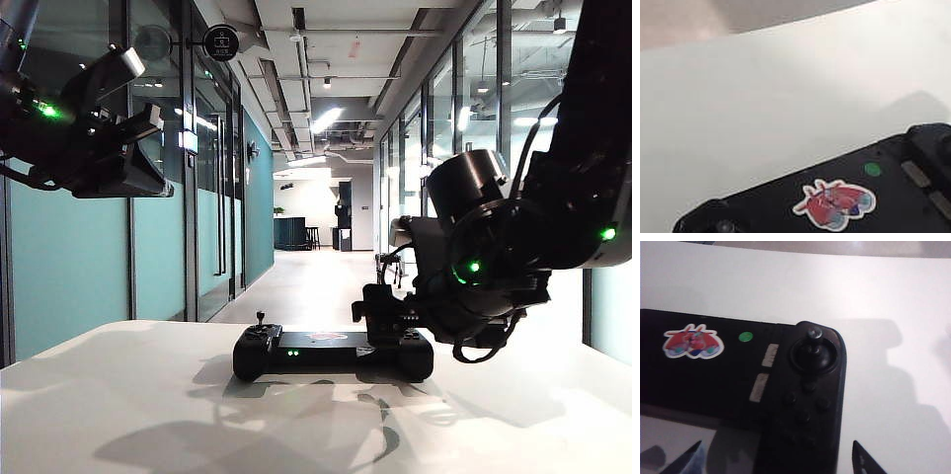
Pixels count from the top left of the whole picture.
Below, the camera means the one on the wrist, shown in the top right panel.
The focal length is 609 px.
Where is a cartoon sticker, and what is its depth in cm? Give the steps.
Location: (833, 202)
Edges: (805, 195), (864, 215)
Span in pixels = √((864 - 805)² + (215 - 195)²) = 62 px
Physical span ≈ 3.5 cm
Depth = focal length × physical span / span in pixels = 609 × 3.5 / 62 = 34.4 cm
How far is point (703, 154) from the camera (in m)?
0.40
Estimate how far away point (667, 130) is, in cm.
40.2
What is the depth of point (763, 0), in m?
1.69
